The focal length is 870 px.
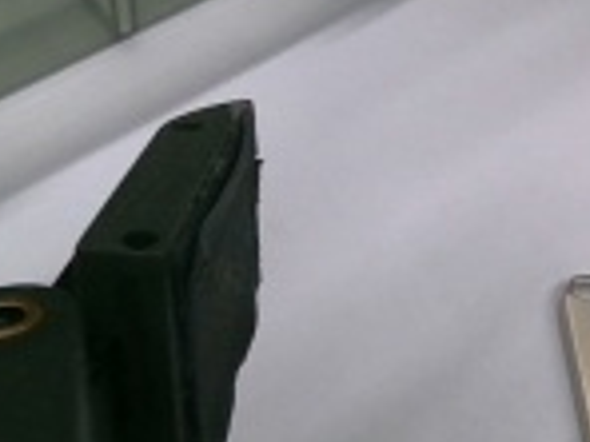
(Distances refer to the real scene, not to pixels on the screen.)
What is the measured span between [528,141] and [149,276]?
12.8cm

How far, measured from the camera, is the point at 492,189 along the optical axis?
17.8cm

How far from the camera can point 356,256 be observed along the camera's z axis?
0.551 ft

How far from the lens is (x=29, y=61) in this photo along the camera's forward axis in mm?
173

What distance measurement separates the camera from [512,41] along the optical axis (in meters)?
0.197

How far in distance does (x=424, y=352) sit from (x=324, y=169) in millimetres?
43

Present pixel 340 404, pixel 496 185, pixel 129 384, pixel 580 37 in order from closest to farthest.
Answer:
pixel 129 384 < pixel 340 404 < pixel 496 185 < pixel 580 37

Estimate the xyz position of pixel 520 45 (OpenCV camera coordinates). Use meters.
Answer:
(0.053, -0.041, 0.197)

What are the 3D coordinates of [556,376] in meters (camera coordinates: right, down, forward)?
(0.049, 0.029, 0.159)

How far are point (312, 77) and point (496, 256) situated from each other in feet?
0.181

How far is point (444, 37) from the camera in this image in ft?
0.644

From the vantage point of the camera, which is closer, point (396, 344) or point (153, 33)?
point (396, 344)

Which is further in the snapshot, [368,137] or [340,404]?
[368,137]

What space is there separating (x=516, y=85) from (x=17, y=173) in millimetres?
106

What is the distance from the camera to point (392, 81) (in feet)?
0.619

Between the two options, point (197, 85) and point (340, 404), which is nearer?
point (340, 404)

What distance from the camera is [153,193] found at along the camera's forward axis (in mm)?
85

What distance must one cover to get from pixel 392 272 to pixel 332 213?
1.7cm

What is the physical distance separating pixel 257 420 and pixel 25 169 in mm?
66

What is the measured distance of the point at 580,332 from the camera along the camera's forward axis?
0.523 feet

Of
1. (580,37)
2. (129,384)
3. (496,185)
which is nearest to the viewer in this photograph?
(129,384)

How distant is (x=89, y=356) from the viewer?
7.5 centimetres

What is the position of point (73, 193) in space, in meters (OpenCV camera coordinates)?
(-0.041, -0.006, 0.170)
